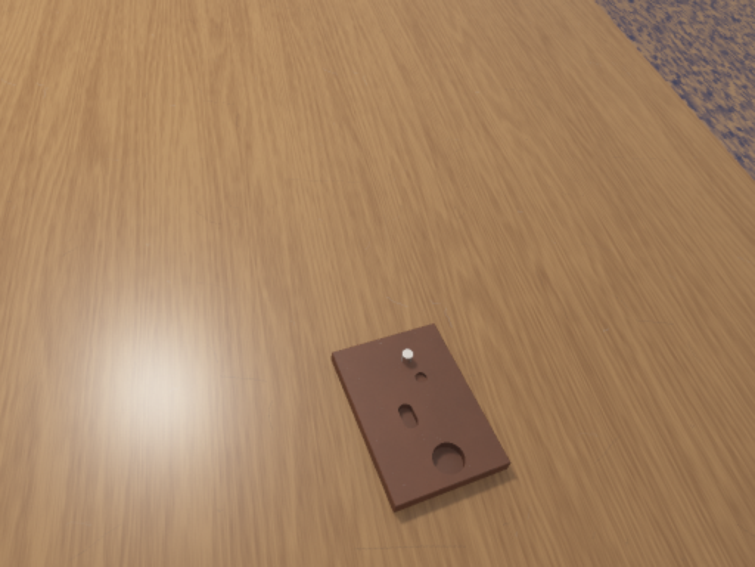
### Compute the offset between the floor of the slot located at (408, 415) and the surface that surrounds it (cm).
0.5

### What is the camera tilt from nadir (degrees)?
40

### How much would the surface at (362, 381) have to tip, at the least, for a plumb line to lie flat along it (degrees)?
90

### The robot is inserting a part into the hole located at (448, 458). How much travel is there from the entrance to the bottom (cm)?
0.7

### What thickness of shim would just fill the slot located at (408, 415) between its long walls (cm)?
0.9

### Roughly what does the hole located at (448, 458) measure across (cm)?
2.0

